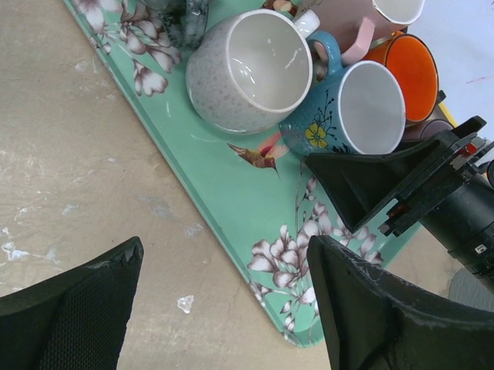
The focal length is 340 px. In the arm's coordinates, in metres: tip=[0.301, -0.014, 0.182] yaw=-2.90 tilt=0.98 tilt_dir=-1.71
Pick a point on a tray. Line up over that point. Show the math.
Tray: pixel (266, 208)
Spot straight below the gripper: (147, 221)
Error right in the image ≈ 0.120 m
Error up in the image ≈ 0.012 m
Image right, in the arm's axes = (cos(yaw), sin(yaw)) = (cos(-2.90), sin(-2.90)) = (-0.971, -0.239)
Image up, in the arm's axes = (-sin(yaw), cos(yaw)) = (0.239, -0.971)
Move = error right * image right + error up * image up = 0.120 * (-0.971, -0.239) + 0.012 * (0.239, -0.971) = (-0.114, -0.040) m
Target = tip + move = (0.301, -0.014) + (-0.114, -0.040) = (0.187, -0.054) m
Length of the move = sqrt((-0.114)^2 + (-0.040)^2) = 0.121 m
Lined up to begin with (within 0.02 m)? 0.121 >= 0.02, so no
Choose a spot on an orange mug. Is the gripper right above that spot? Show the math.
Orange mug: pixel (401, 54)
Spot straight below the gripper: (147, 221)
Error right in the image ≈ 0.239 m
Error up in the image ≈ 0.174 m
Image right, in the arm's axes = (cos(yaw), sin(yaw)) = (cos(-2.90), sin(-2.90)) = (-0.971, -0.239)
Image up, in the arm's axes = (-sin(yaw), cos(yaw)) = (0.239, -0.971)
Move = error right * image right + error up * image up = 0.239 * (-0.971, -0.239) + 0.174 * (0.239, -0.971) = (-0.190, -0.226) m
Target = tip + move = (0.301, -0.014) + (-0.190, -0.226) = (0.111, -0.240) m
Length of the move = sqrt((-0.190)^2 + (-0.226)^2) = 0.295 m
Lined up (within 0.02 m)? 0.295 >= 0.02, so no
